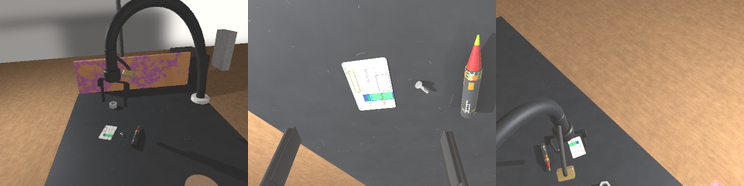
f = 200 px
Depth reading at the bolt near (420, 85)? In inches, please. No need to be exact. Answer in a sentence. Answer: The distance between the camera and the bolt near (420, 85) comes out to 9 in.
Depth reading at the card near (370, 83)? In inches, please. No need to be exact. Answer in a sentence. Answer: The distance between the camera and the card near (370, 83) comes out to 10 in.
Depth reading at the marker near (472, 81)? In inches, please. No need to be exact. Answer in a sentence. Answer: The distance between the camera and the marker near (472, 81) comes out to 9 in.
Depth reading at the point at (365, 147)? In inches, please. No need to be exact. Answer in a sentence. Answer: The distance between the camera and the point at (365, 147) comes out to 14 in.
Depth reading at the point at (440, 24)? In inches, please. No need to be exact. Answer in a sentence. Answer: The distance between the camera and the point at (440, 24) comes out to 8 in.
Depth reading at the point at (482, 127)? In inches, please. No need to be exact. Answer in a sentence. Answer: The distance between the camera and the point at (482, 127) comes out to 12 in.
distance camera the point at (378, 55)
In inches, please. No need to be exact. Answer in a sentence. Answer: The distance from the camera to the point at (378, 55) is 9 in.
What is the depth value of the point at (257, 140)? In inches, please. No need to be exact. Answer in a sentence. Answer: Seen from the camera, the point at (257, 140) lies at a depth of 76 in.
